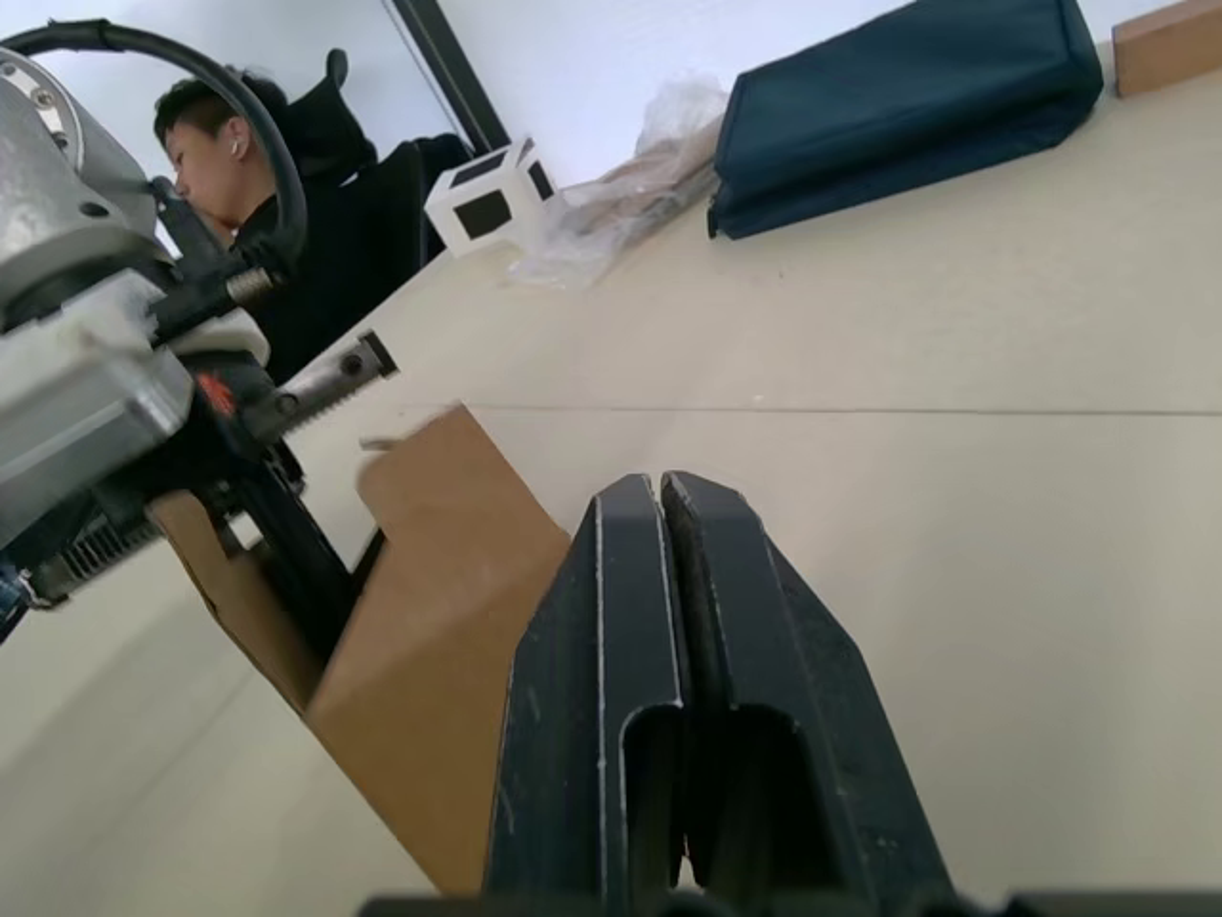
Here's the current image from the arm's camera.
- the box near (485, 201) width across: 8.9 centimeters
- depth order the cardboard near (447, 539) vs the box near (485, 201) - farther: The box
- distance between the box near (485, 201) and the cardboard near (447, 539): 68.2 centimeters
